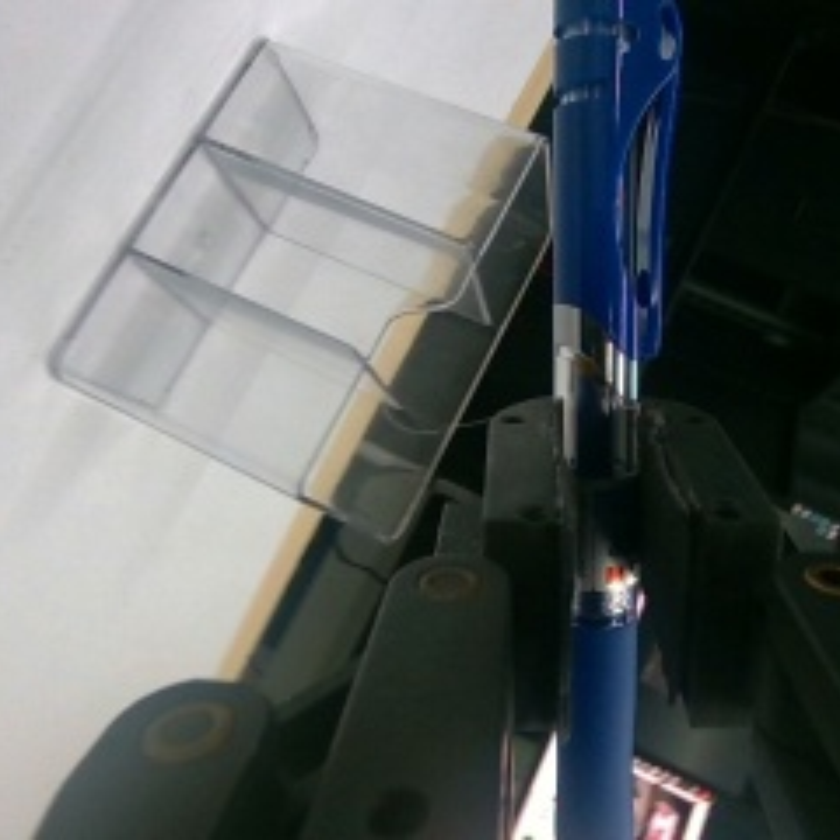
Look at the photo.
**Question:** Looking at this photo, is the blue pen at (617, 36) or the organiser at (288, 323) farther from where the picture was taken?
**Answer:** organiser

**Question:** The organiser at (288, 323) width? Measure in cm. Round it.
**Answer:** 11

